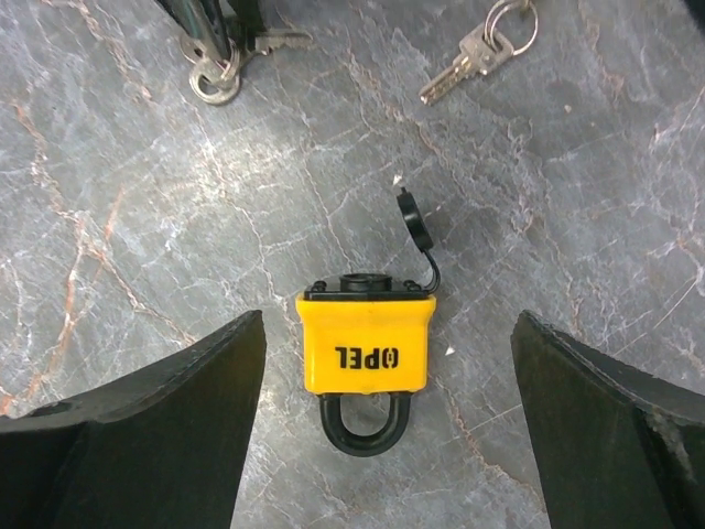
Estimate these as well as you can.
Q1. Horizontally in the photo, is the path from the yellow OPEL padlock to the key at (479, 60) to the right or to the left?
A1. right

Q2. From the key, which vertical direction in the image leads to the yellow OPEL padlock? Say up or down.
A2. down

